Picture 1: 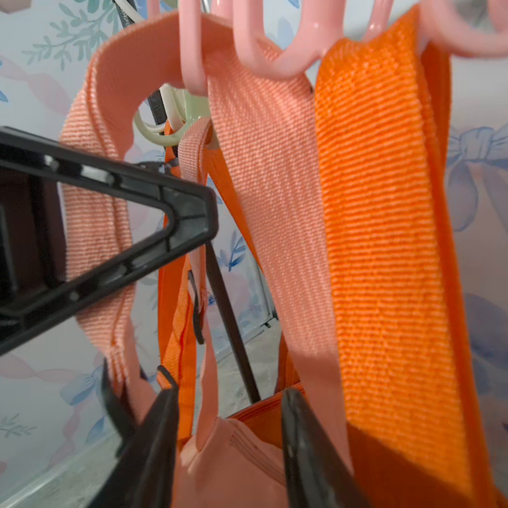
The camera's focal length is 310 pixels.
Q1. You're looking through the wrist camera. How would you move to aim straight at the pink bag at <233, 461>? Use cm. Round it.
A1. left by 0, down by 22

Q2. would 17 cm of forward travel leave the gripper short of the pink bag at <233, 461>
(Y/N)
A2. N

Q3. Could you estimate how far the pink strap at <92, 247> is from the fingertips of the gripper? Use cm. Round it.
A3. 6

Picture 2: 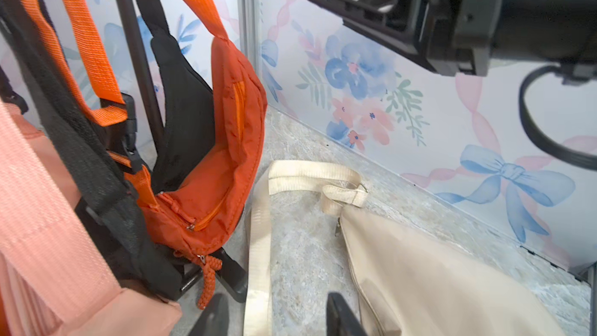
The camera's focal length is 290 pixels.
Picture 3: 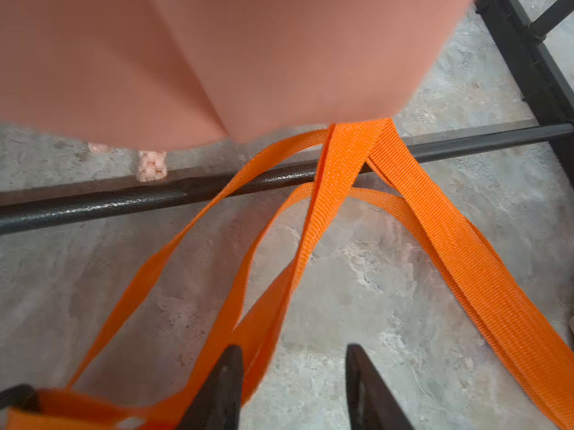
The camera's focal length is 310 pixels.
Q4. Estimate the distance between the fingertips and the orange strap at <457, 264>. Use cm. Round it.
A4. 14

